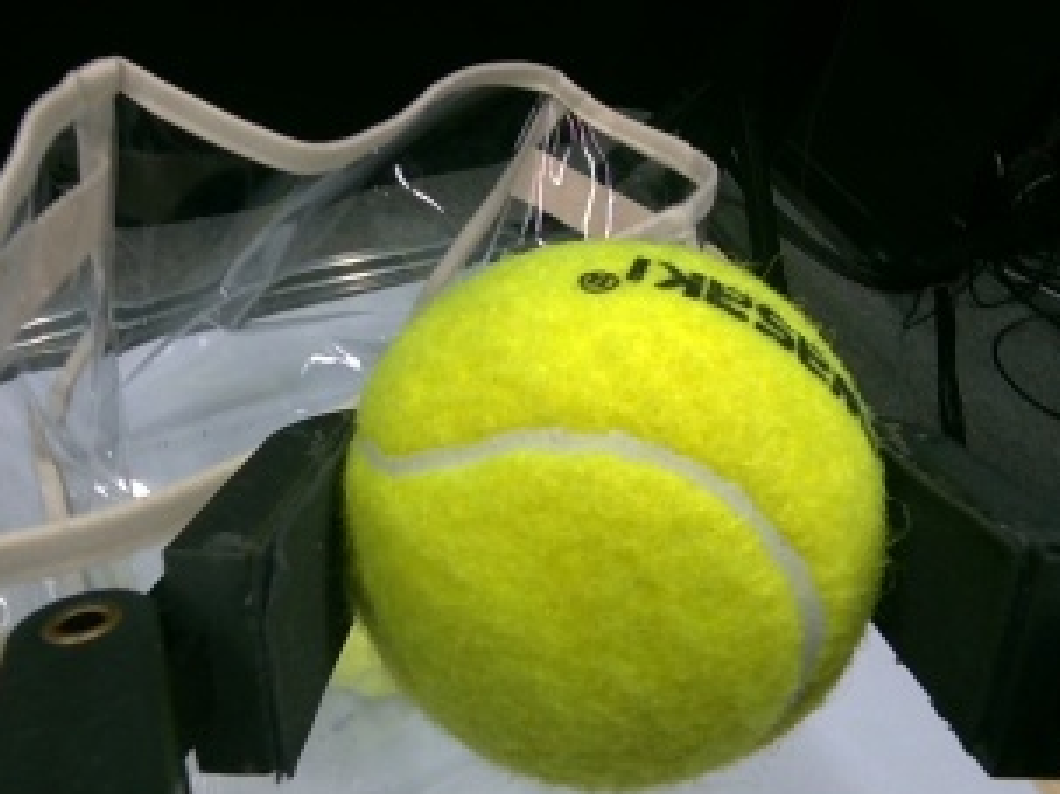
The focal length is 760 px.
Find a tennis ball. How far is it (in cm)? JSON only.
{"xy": [613, 477], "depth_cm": 7.1}
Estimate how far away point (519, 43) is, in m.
1.276
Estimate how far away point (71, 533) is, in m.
0.122
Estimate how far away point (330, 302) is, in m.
0.436
